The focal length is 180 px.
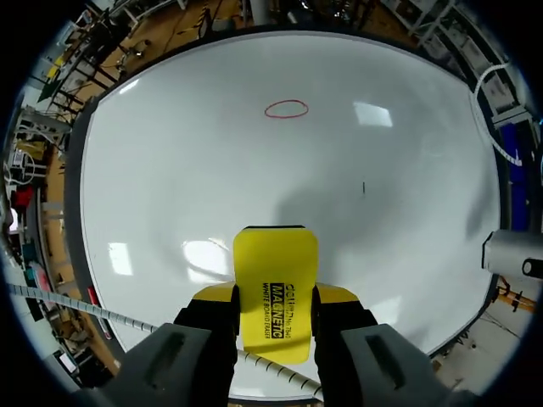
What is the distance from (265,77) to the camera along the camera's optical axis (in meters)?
0.168

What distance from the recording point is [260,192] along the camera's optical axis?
169 millimetres

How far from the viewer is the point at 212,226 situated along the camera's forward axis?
17.0 cm

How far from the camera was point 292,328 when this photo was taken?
0.089m

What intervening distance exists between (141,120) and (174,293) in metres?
0.233

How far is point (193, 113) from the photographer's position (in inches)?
6.74

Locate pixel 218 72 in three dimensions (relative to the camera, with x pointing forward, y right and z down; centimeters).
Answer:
(17.0, -7.2, -17.0)

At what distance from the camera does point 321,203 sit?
0.547ft

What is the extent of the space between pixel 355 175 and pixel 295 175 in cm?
6.2

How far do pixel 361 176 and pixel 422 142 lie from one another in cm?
11.4

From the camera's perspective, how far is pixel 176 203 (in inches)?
6.75

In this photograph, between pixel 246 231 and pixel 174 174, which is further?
pixel 174 174

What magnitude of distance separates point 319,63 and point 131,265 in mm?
362

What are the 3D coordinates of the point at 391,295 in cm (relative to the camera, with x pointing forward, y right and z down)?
(16.4, 14.0, 10.7)

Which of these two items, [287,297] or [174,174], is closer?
[287,297]

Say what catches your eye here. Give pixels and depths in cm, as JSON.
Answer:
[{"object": "eraser", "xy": [276, 292], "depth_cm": 9.1}]

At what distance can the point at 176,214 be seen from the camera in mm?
171

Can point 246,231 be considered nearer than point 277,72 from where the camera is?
Yes
